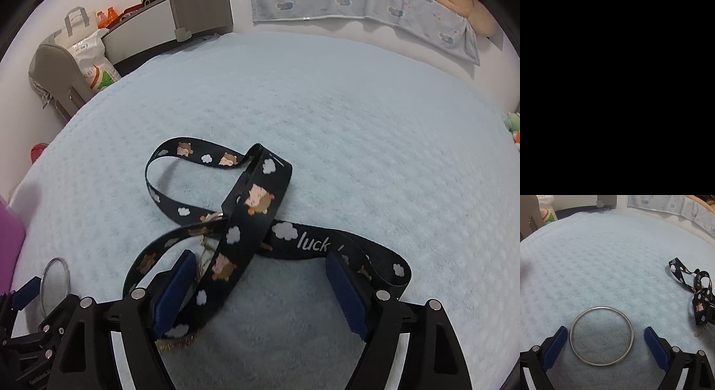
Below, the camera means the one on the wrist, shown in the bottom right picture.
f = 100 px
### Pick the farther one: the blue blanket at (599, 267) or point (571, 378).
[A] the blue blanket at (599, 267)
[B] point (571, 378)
[A] the blue blanket at (599, 267)

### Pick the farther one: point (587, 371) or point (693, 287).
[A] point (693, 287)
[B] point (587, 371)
[A] point (693, 287)

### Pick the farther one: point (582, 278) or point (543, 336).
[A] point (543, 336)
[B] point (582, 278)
[B] point (582, 278)

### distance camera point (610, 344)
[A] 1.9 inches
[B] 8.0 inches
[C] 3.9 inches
[C] 3.9 inches

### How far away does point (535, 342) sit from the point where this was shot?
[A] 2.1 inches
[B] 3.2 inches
[B] 3.2 inches

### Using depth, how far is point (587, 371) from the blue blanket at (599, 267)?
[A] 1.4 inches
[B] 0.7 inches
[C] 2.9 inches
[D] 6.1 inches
[D] 6.1 inches

